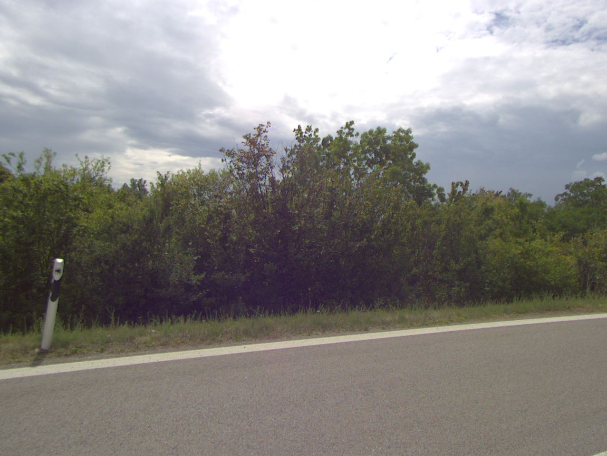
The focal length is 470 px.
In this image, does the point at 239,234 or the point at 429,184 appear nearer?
the point at 239,234

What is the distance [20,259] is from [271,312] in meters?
6.28

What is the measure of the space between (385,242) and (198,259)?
5566 millimetres

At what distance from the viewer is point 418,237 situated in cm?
1670

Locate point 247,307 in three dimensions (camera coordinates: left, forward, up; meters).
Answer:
(1.49, 12.38, -2.03)

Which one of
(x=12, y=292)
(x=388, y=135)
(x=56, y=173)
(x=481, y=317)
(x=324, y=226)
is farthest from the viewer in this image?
(x=388, y=135)

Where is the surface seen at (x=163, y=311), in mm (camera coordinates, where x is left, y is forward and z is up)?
(3344, 10968, -1899)

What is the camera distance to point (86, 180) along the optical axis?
13532 mm

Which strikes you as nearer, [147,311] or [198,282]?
[147,311]

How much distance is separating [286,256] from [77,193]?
5.51 meters

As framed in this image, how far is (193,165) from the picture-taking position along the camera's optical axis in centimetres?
1669

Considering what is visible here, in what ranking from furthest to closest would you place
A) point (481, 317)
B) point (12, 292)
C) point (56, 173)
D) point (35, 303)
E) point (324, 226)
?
point (324, 226)
point (56, 173)
point (12, 292)
point (35, 303)
point (481, 317)

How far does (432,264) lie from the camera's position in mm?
15845

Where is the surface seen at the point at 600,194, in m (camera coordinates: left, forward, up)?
(-41.65, 68.06, 4.53)

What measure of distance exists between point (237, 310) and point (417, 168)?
15.3 metres

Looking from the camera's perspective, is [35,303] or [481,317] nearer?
[481,317]

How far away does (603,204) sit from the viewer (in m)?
62.5

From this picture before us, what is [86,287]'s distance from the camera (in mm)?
10558

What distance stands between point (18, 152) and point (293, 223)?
26.4 feet

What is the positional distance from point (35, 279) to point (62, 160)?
4043mm

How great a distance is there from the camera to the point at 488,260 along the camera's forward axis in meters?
17.1

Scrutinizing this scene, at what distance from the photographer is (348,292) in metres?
13.7

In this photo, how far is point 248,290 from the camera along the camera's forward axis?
12.1 m
